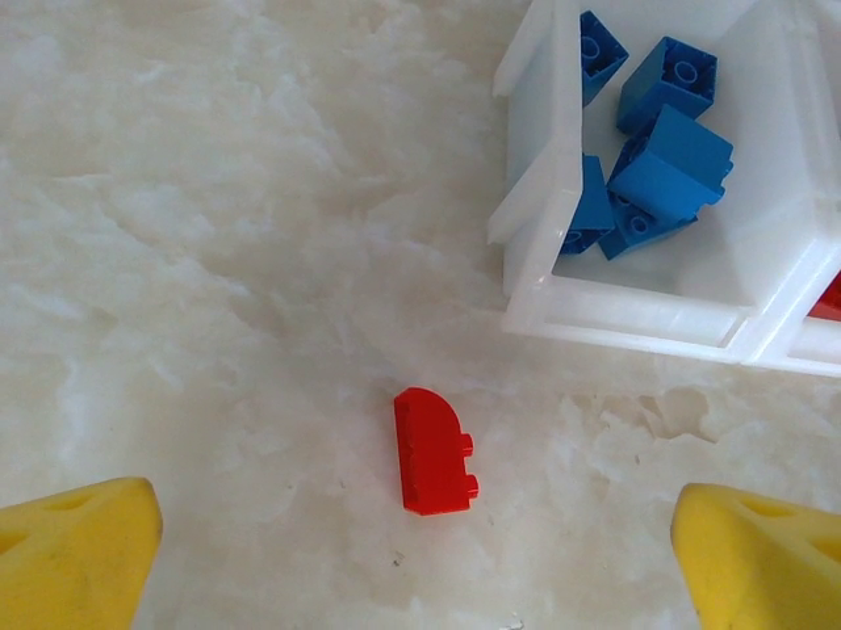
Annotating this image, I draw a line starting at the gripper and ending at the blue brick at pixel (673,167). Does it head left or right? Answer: right
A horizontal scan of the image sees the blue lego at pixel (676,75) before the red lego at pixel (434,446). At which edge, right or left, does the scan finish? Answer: left
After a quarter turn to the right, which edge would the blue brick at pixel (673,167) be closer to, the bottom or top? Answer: bottom
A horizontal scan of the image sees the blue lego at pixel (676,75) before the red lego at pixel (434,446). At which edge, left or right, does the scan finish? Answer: left
